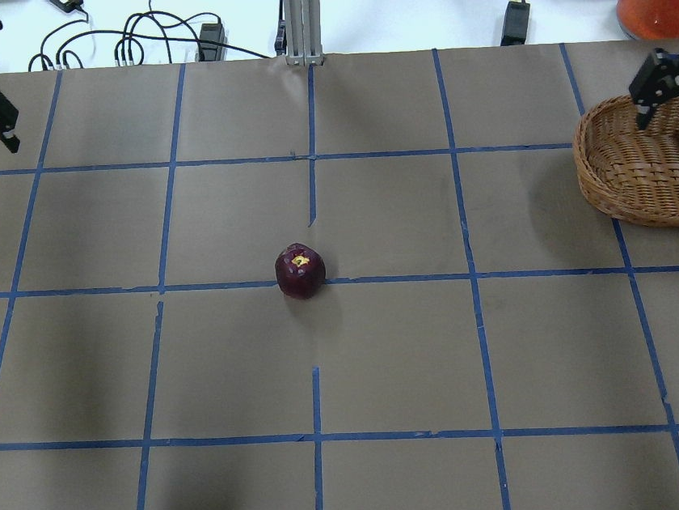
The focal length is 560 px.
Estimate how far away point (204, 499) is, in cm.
76.2
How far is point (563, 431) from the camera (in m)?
0.771
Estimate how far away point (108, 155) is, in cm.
100.2
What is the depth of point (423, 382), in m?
0.808
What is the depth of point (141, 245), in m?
0.933
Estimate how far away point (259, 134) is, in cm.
100.8
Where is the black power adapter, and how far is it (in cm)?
(516, 18), 117.2 cm
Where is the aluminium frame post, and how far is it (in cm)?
(302, 18), 97.3 cm
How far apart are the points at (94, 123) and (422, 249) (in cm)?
64.0
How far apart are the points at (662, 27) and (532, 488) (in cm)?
93.2
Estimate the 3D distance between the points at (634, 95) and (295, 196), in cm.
49.8
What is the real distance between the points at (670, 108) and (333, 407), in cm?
73.2
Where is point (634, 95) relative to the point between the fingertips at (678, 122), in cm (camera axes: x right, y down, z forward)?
-7.9, -1.9, -4.2
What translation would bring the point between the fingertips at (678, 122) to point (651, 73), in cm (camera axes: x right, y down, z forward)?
-7.8, -3.2, -7.3
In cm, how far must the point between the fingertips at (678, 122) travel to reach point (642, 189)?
22.7
